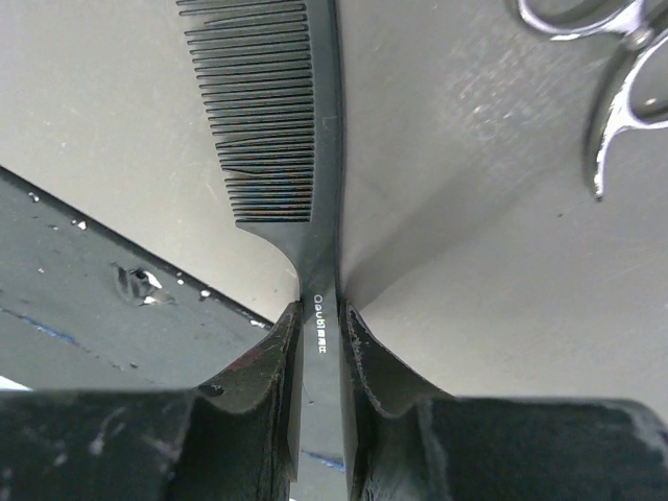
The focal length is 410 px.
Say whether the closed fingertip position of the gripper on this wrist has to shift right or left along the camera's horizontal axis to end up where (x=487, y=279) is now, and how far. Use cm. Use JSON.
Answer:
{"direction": "right", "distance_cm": 5.4}

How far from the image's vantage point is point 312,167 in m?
0.117

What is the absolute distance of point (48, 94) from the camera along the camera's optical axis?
0.112 meters

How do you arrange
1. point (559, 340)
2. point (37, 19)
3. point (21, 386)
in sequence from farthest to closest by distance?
point (21, 386)
point (559, 340)
point (37, 19)

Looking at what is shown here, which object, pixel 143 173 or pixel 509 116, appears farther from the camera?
pixel 143 173

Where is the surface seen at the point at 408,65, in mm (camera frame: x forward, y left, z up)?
(98, -18, 45)

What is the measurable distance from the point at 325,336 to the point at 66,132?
0.109 m

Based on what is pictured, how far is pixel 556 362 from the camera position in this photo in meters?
0.155

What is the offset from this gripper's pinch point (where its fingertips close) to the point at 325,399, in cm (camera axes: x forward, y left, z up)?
(3.3, 0.0, -4.5)

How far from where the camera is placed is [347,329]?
0.378ft

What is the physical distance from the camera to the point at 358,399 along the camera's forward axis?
7.1 centimetres

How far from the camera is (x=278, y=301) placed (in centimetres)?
15.1

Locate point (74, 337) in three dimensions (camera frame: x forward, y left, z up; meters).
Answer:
(0.172, 0.110, -0.036)

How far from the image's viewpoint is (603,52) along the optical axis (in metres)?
0.091

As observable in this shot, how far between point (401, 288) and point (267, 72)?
0.080 m

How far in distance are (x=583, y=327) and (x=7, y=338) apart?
0.767 feet

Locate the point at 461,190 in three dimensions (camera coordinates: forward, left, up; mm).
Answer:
(116, -36, 18)

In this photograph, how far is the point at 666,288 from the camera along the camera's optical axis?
0.422 ft

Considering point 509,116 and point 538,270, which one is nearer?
point 509,116

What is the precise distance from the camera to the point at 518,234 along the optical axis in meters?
0.123

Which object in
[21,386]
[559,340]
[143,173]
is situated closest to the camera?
[143,173]

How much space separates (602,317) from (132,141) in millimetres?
162

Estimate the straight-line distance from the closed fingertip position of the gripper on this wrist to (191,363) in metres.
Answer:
0.069

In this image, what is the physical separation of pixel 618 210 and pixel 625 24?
50 mm

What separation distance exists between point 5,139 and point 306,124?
3.65 inches

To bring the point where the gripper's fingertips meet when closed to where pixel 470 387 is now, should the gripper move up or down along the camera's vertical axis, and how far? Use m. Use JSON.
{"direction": "down", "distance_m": 0.036}
